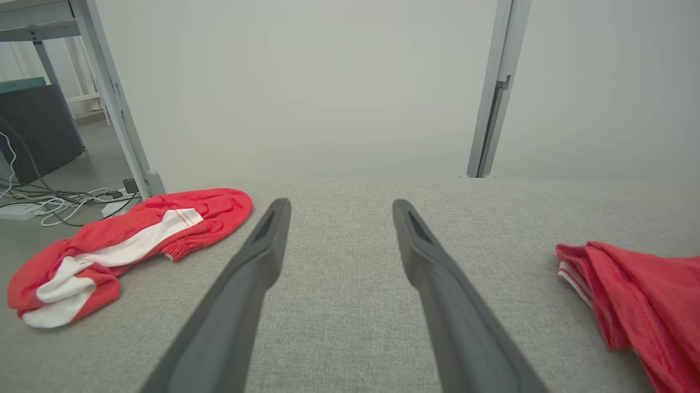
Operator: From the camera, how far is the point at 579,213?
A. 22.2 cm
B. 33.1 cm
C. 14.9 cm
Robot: B
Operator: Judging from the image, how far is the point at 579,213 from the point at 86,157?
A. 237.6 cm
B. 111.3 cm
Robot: A
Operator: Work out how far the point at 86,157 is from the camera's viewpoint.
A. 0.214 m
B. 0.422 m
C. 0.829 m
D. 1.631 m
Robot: D
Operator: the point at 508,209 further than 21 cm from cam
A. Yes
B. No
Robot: A
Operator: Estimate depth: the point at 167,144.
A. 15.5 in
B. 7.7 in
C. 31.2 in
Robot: C
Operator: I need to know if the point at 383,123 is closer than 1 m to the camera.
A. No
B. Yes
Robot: B
